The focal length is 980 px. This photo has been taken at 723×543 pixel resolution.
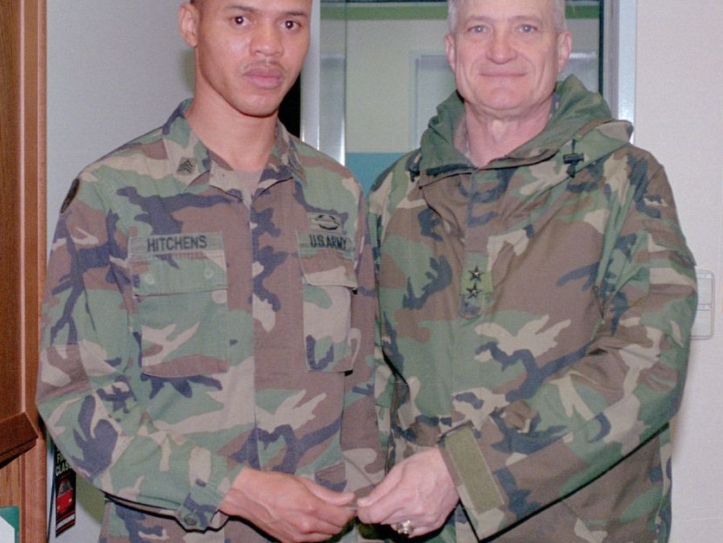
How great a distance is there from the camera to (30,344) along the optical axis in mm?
1547

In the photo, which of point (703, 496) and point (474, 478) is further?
point (703, 496)

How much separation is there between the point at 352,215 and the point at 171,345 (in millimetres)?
365

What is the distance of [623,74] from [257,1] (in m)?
1.26

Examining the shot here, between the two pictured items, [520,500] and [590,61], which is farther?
[590,61]

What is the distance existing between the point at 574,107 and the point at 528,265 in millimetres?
282

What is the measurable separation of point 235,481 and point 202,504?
0.05m

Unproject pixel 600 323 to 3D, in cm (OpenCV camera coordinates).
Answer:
(36, 8, 149)

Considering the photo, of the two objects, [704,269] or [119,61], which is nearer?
[119,61]

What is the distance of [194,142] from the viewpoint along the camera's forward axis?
148 centimetres

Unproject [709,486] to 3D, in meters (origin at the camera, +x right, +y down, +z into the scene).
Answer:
(0.86, 0.53, 2.44)

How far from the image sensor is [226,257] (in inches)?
57.2

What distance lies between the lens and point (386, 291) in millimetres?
1604

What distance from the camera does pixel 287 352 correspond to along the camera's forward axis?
4.82 feet

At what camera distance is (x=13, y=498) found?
1.68 m

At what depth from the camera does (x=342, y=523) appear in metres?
1.39

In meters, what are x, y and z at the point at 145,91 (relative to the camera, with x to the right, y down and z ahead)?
(-0.47, -0.39, 2.11)

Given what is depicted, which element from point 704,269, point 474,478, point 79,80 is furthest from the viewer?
point 704,269

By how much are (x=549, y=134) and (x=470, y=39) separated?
198 millimetres

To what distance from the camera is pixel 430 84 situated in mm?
4653

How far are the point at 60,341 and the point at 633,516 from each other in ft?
2.92

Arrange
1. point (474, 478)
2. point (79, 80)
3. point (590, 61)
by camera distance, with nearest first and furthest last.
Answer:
point (474, 478) < point (79, 80) < point (590, 61)

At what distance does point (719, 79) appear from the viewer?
7.92ft
